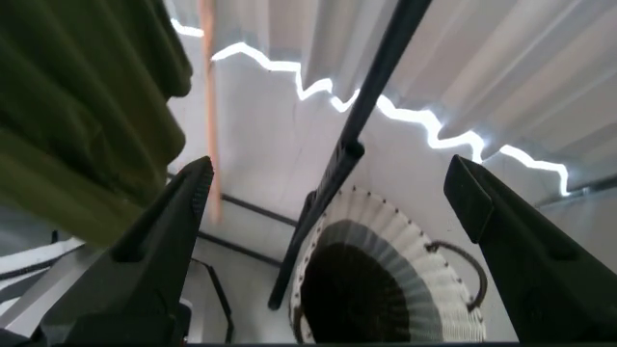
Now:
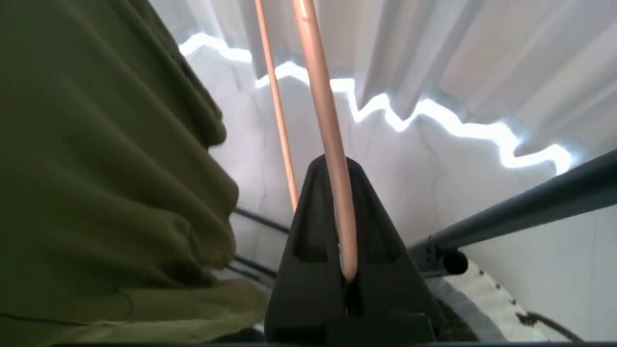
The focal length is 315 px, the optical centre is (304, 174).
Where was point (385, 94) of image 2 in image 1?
[329, 79]
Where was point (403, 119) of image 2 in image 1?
[344, 101]
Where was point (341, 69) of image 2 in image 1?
[289, 52]
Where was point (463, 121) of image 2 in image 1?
[396, 106]
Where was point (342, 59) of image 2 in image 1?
[289, 41]
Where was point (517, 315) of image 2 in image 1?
[425, 246]
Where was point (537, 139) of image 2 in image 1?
[456, 123]
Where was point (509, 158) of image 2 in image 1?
[434, 140]
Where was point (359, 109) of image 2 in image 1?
[303, 89]
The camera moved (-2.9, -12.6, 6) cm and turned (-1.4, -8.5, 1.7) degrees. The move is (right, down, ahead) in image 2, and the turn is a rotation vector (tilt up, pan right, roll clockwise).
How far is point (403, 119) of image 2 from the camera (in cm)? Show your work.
Same point in image 1: (344, 101)
Lens distortion: small
Without the rotation = (344, 101) rotated by (1.4, 8.5, -1.7) degrees = (391, 89)
Shift in y = 89 - 119 = -30 px
Pixels from centre = 89 - 174 = -85 px
Depth = (focal length * move down - pixels from centre * move ahead) / shift = (315 * (-12.6) - (-85) * 6) / (-30) = (-3969 - (-510)) / (-30) = -3459 / (-30) = 115.3 cm
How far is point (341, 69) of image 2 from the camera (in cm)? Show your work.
Same point in image 1: (289, 52)
Lens distortion: small
Without the rotation = (289, 52) rotated by (1.4, 8.5, -1.7) degrees = (332, 42)
Shift in y = 42 - 69 = -27 px
Pixels from centre = 42 - 174 = -132 px
Depth = (focal length * move down - pixels from centre * move ahead) / shift = (315 * (-12.6) - (-132) * 6) / (-27) = (-3969 - (-792)) / (-27) = -3177 / (-27) = 117.7 cm
